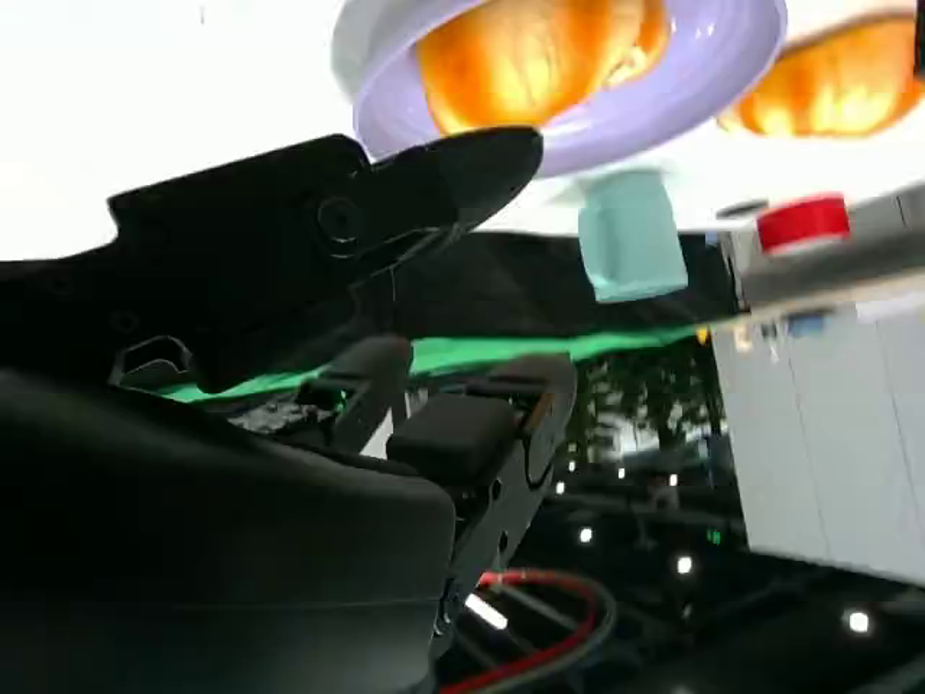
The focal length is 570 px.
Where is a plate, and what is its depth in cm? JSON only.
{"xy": [723, 65], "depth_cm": 27.7}
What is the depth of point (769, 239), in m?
0.687
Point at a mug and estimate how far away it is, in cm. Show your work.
Pixel: (633, 239)
Edges: (580, 247), (675, 225)
Apparent size = √((675 - 580)² + (247 - 225)²) = 98 px
Physical size ≈ 8.1 cm
Distance = focal length · physical size / apparent size = 570 · 8.1 / 98 = 47.1 cm
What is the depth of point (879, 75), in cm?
28.3
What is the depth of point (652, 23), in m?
0.215
